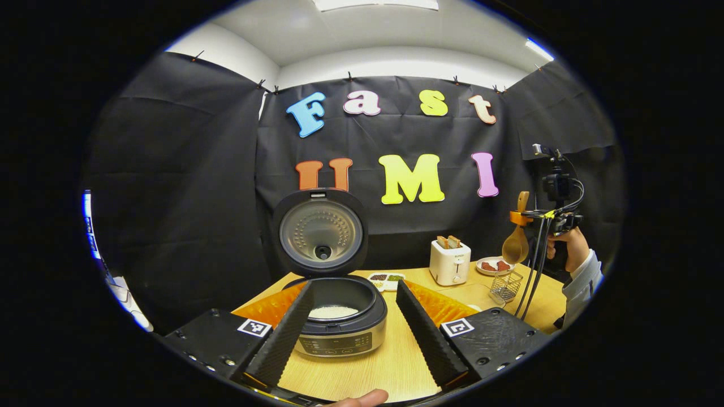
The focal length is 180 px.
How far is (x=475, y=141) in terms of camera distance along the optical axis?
90.7cm

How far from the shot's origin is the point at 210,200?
2.136 feet

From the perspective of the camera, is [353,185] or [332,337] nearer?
[332,337]

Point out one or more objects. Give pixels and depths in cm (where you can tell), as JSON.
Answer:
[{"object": "plate", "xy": [493, 265], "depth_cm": 63.3}, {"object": "wooden spoon", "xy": [516, 240]}, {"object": "table", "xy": [362, 373]}, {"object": "wire chopstick holder", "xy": [504, 285]}, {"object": "toaster", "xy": [449, 263], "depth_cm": 55.2}, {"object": "rice cooker", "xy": [339, 319], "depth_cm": 24.8}]

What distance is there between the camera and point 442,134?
93.9 cm

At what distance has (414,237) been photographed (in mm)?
923

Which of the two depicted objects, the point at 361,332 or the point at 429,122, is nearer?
the point at 361,332

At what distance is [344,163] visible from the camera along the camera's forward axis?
963 millimetres

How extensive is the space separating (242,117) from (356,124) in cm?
72.2

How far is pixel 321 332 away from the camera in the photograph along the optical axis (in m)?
0.216

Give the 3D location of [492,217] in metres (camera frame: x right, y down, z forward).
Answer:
(0.800, 0.091, 0.890)

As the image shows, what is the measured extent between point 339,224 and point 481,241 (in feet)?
3.080

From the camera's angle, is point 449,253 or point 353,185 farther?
point 353,185

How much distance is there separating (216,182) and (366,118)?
937 mm

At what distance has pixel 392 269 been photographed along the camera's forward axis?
3.010ft

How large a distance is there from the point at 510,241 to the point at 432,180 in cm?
65.0

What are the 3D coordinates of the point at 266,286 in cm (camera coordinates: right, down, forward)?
(-57.3, 56.7, 87.2)

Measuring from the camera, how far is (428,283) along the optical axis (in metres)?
0.615
